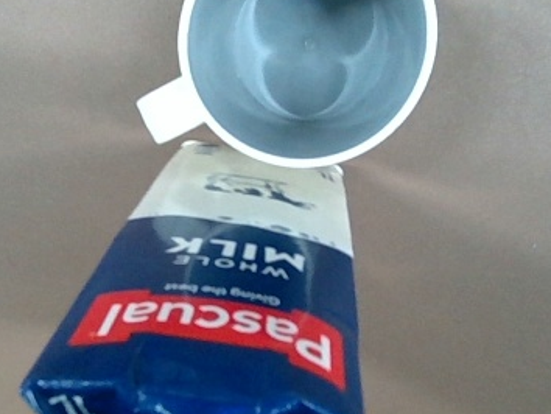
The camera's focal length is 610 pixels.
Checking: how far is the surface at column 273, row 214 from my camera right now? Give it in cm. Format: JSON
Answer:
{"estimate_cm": 18.4}
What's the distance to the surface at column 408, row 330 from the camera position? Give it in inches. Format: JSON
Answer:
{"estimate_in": 12.3}
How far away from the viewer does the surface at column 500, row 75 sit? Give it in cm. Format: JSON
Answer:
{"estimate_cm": 27.8}
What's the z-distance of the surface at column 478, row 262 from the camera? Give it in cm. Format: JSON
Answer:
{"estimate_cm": 30.0}
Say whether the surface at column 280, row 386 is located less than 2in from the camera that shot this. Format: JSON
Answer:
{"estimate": false}
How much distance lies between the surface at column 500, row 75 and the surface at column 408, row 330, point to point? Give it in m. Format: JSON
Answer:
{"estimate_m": 0.131}
